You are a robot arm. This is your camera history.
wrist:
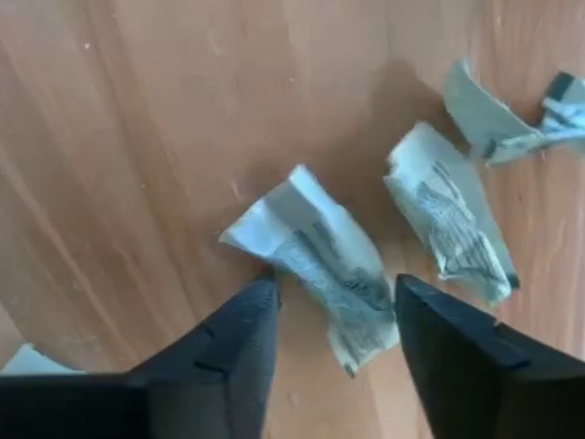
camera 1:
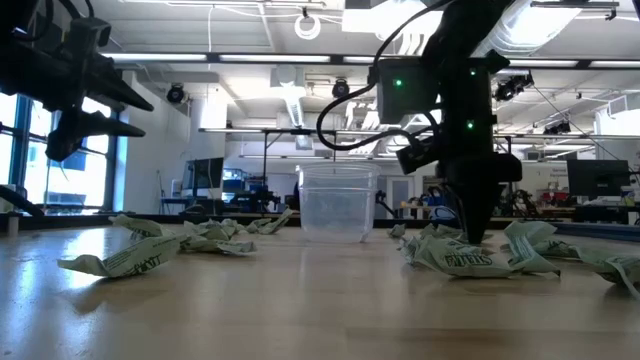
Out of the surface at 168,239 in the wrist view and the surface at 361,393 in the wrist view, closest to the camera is the surface at 168,239 in the wrist view.
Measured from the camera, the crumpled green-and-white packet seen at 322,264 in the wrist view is 3.9 in away.
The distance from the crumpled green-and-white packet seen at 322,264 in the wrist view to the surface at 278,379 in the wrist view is 1.9 in.
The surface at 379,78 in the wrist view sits 3.7 in from the camera.
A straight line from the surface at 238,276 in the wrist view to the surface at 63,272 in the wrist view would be 1.7 in long.
